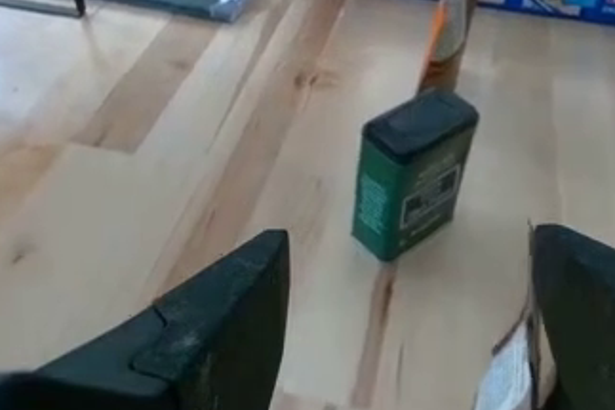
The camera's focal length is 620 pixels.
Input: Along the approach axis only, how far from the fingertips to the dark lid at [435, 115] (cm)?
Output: 19.7 centimetres
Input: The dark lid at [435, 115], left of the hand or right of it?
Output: Right
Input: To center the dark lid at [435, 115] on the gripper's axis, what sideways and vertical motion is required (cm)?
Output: 3.2 centimetres right; 3.5 centimetres down
